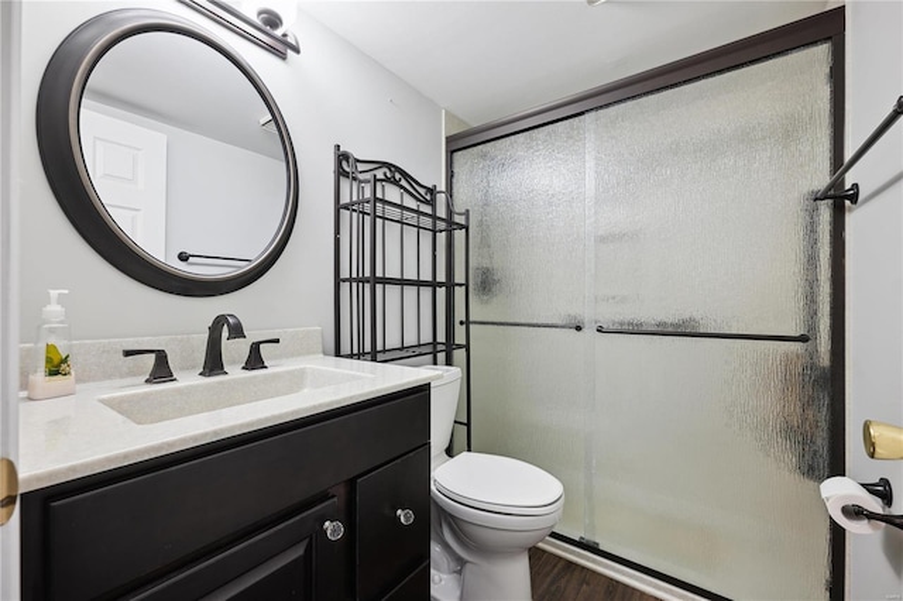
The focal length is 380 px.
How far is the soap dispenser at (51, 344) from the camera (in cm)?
79.4
